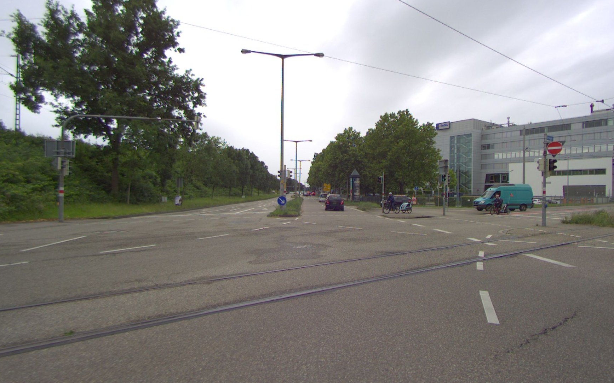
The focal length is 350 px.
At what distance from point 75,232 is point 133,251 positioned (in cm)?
514

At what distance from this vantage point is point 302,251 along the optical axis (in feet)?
27.0

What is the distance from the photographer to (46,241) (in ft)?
32.4

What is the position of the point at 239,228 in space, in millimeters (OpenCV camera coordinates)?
(-2495, 1311, 12826)

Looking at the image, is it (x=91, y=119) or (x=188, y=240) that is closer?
(x=188, y=240)

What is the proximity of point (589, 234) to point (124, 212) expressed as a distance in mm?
23551

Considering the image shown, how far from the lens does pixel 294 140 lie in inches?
2282

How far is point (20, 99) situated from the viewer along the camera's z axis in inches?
1207

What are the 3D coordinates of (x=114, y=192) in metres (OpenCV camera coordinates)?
(-19.05, 0.04, 34.33)

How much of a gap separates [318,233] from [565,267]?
6.42 meters

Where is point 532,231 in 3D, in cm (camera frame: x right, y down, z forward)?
(790, 134, 1223)

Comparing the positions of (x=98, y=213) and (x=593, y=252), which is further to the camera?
(x=98, y=213)

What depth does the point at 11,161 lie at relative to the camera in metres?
21.5

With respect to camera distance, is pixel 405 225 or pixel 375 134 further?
pixel 375 134

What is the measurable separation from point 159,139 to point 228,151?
4188 centimetres

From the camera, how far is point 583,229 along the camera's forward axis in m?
12.7

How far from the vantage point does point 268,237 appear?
1030cm

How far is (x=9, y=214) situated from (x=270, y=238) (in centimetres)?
1637

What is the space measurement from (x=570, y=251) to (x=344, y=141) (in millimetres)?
55117

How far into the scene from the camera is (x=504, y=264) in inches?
268

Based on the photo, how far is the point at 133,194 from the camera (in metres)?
37.6

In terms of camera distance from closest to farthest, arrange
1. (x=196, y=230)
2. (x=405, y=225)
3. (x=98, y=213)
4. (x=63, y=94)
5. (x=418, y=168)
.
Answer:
(x=196, y=230) → (x=405, y=225) → (x=98, y=213) → (x=63, y=94) → (x=418, y=168)

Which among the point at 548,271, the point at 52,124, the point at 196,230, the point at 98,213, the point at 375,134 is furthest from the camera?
the point at 375,134
